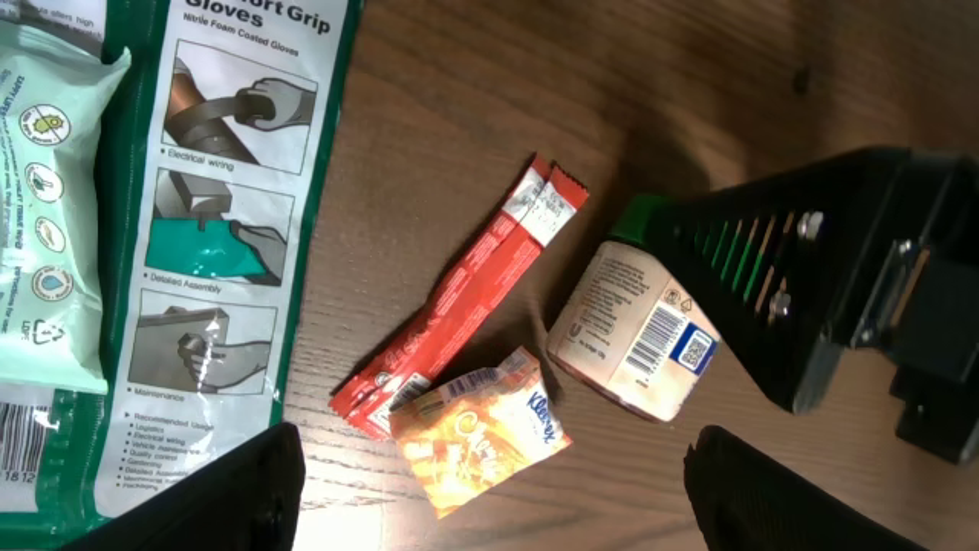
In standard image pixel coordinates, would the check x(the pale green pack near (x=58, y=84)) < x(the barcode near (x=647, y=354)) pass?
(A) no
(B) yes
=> B
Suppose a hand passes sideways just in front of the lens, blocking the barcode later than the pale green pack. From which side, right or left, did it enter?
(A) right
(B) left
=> B
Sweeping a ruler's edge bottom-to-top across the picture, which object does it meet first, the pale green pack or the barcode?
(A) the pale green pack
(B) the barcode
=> B
